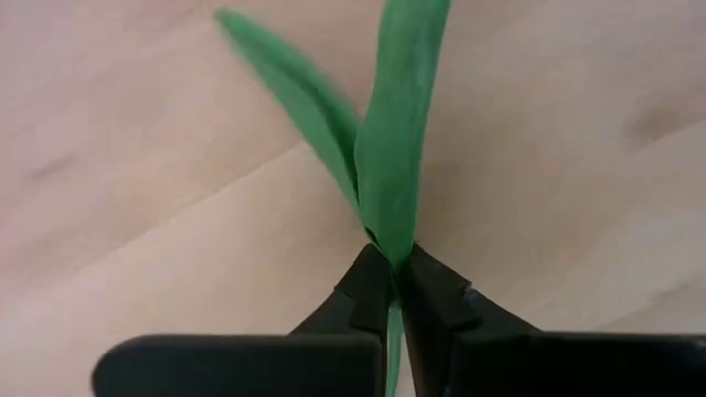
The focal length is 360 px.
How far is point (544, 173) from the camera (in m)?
0.099
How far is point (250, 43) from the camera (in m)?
0.096
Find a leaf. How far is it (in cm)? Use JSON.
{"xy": [320, 109], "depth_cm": 9.8}
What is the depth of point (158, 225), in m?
0.114
